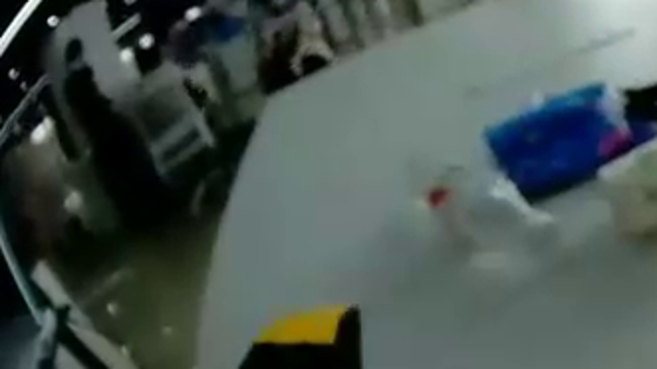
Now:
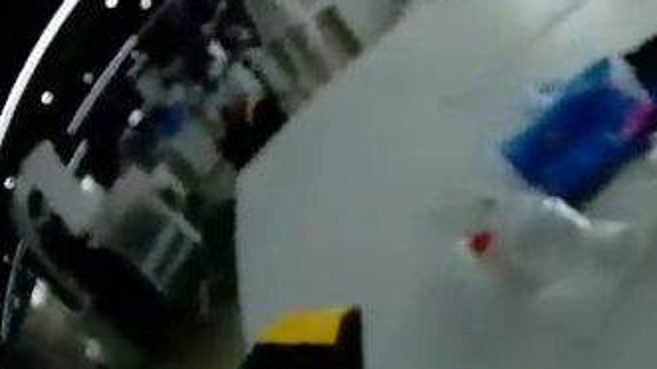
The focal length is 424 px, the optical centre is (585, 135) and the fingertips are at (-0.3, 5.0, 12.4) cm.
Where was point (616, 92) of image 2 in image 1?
[601, 116]
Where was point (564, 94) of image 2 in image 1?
[554, 103]
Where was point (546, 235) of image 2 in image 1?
[490, 209]
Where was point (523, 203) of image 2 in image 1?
[480, 177]
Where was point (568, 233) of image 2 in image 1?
[508, 213]
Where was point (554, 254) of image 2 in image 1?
[492, 227]
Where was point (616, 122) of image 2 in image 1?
[592, 140]
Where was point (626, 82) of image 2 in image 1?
[613, 111]
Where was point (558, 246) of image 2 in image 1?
[497, 222]
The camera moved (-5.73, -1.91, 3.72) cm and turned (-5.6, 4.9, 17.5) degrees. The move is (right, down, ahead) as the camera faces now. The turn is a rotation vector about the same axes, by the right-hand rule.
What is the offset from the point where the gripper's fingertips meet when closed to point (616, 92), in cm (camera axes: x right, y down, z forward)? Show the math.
Match in image 1: (601, 116)
Lens distortion: small
Without the rotation = (601, 116) rotated by (5.6, -4.9, -17.5) degrees = (552, 76)
Disparity in x = 552 − 616 = -64 px
Pixels from centre = 552 − 585 = -33 px
Depth = (focal length × move right − pixels from centre × move ahead) ÷ disparity = (424 × (-5.73) − (-33) × 3.72) ÷ (-64) = (-2429.52 − (-122.76)) ÷ (-64) = -2306.76 ÷ (-64) = 36.0 cm
Right of the camera = (x − centre x) × depth ÷ focal length = (616 − 585) × 36.0 ÷ 424 = 2.6 cm
Down from the camera = (y − centre y) × depth ÷ focal length = (92 − 135) × 36.0 ÷ 424 = -3.7 cm
Offset = (right, down, depth) − fingertips = (2.6, -3.7, 36.0) − (-0.3, 5.0, 12.4) = (2.9, -8.7, 23.6) cm
Would closing now pinch that exact spot? no
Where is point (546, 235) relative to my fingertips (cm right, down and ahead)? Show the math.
Match in image 1: (490, 209)
Lens distortion: small
Without the rotation = (490, 209) rotated by (5.6, -4.9, -17.5) degrees = (474, 199)
Disparity in x = 474 − 546 = -72 px
Pixels from centre = 474 − 585 = -111 px
Depth = (focal length × move right − pixels from centre × move ahead) ÷ disparity = (424 × (-5.73) − (-111) × 3.72) ÷ (-72) = (-2429.52 − (-412.92)) ÷ (-72) = -2016.6 ÷ (-72) = 28.0 cm
Right of the camera = (x − centre x) × depth ÷ focal length = (546 − 585) × 28.0 ÷ 424 = -2.6 cm
Down from the camera = (y − centre y) × depth ÷ focal length = (235 − 135) × 28.0 ÷ 424 = 6.6 cm
Offset = (right, down, depth) − fingertips = (-2.6, 6.6, 28.0) − (-0.3, 5.0, 12.4) = (-2.3, 1.6, 15.6) cm
Would closing now pinch that exact spot? no
